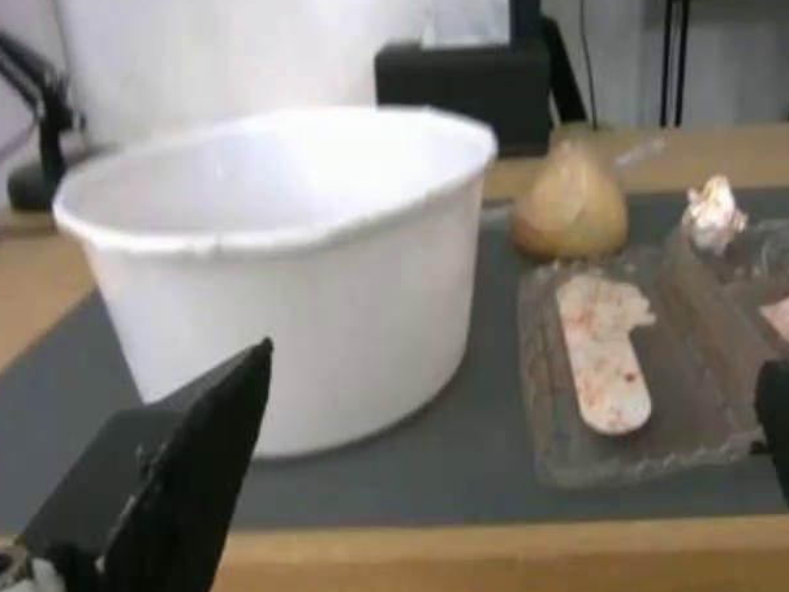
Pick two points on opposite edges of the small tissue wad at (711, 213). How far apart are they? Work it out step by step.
Actual span: about 4.7 cm
Edges: (698, 188), (727, 245)
Span in the image = sqrt((727 - 698)^2 + (245 - 188)^2) = 64 px
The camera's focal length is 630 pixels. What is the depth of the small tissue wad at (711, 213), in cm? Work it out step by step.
Depth = focal length * actual span / span in the image = 630 * 4.7 / 64 = 46.3 cm
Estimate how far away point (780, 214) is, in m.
0.543
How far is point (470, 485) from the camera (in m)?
0.287
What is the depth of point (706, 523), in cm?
26.1
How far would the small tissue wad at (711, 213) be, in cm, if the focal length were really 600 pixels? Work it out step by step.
Depth = focal length * actual span / span in the image = 600 * 4.7 / 64 = 44.1 cm
